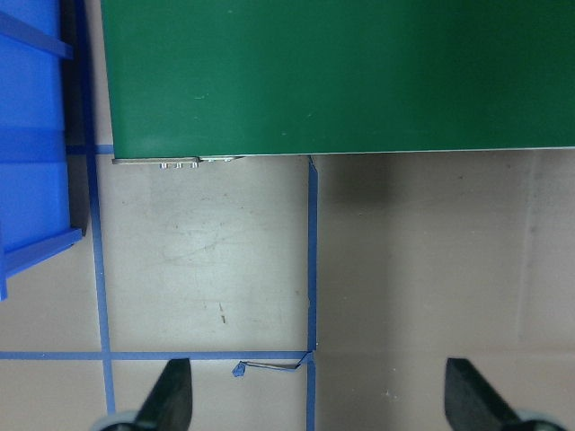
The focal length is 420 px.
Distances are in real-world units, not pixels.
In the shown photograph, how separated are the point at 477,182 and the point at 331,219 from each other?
0.165m

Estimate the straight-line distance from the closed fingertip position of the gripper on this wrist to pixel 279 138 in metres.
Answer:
0.258

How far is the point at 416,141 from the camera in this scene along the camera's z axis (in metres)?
0.384

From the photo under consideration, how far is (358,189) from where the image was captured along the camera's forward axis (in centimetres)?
46.2

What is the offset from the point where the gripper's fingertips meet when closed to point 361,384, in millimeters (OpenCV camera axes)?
(73, 147, 340)

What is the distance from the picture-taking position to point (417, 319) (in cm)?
48.6

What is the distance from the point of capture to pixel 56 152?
1.407ft

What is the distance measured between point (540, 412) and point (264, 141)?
468 millimetres

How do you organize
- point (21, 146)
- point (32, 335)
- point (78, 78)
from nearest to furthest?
point (21, 146) < point (78, 78) < point (32, 335)

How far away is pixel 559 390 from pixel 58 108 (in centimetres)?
65.5

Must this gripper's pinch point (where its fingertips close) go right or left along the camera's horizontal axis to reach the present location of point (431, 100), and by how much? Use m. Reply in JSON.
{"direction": "right", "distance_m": 0.116}

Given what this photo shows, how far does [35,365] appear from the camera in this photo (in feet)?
1.638

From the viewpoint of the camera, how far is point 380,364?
496 millimetres

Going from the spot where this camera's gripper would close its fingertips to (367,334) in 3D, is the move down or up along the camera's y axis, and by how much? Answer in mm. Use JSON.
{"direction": "down", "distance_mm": 83}

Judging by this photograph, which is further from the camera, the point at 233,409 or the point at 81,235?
the point at 233,409

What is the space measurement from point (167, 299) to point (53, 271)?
13.5 centimetres

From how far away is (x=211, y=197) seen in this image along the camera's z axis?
465 mm

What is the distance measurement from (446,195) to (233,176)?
23.8 centimetres

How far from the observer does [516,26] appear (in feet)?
1.206

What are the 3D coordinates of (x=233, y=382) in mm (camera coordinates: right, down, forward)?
(-70, 202, 502)

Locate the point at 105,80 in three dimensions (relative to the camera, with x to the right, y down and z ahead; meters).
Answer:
(-0.199, -0.144, 0.444)

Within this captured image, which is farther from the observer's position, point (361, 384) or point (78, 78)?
point (361, 384)

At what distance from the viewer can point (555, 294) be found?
480mm

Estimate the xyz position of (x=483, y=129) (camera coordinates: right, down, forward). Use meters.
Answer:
(0.177, -0.078, 0.381)

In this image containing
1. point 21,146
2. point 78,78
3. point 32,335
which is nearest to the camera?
point 21,146

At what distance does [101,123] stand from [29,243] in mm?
147
